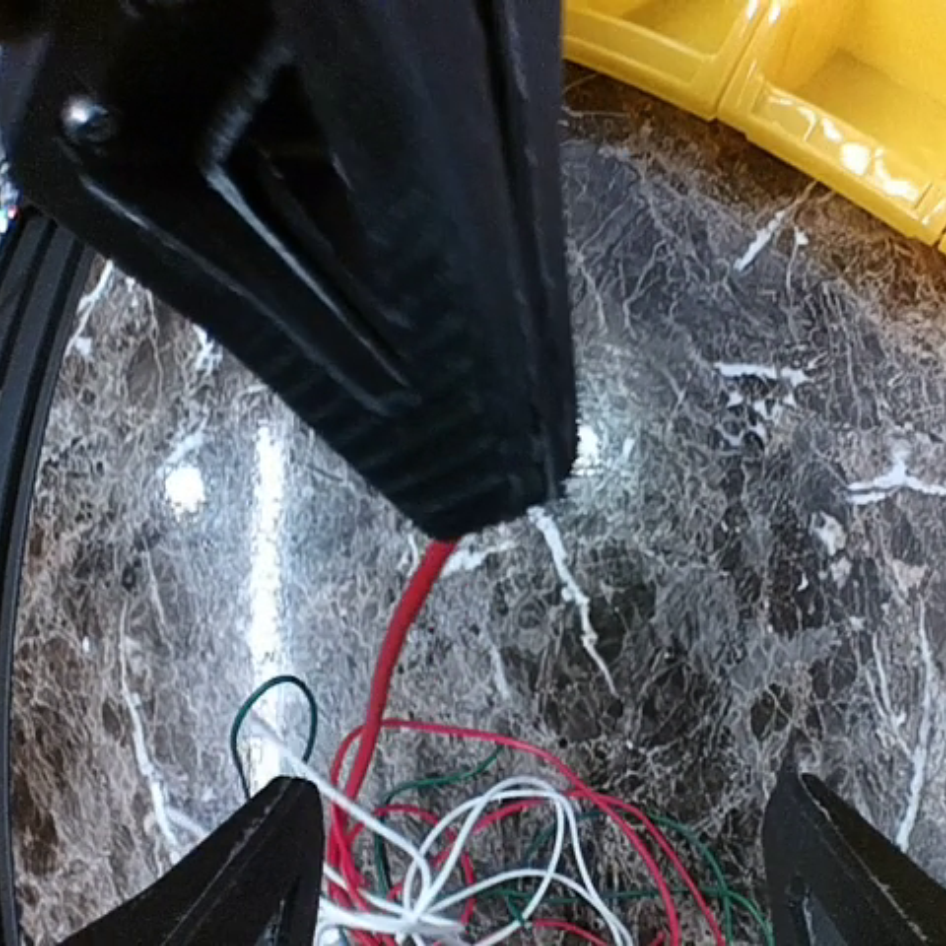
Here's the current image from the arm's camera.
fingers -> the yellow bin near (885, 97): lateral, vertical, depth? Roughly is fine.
21 centimeters right, 15 centimeters up, 33 centimeters forward.
